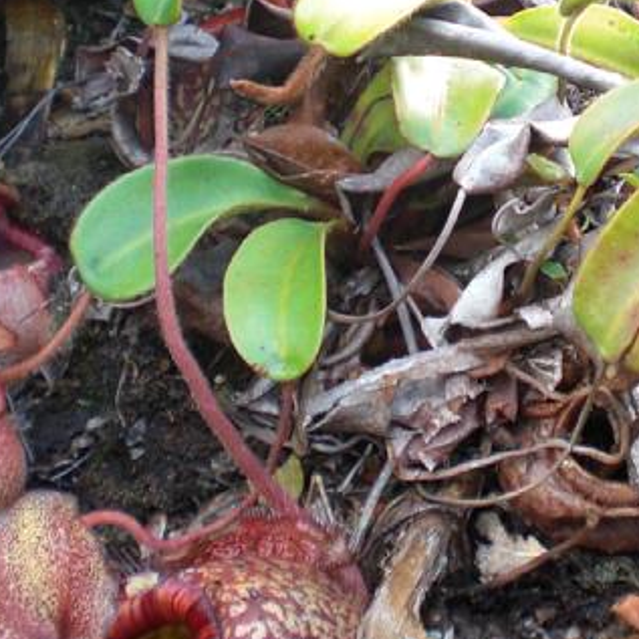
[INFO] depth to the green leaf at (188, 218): 115 centimeters.
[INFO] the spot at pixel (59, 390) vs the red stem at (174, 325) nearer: The red stem at (174, 325).
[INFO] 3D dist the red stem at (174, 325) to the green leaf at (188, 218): 13 centimeters.
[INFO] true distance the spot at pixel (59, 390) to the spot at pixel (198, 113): 22 centimeters.
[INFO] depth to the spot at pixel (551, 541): 109 centimeters.
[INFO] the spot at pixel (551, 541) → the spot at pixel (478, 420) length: 9 centimeters.
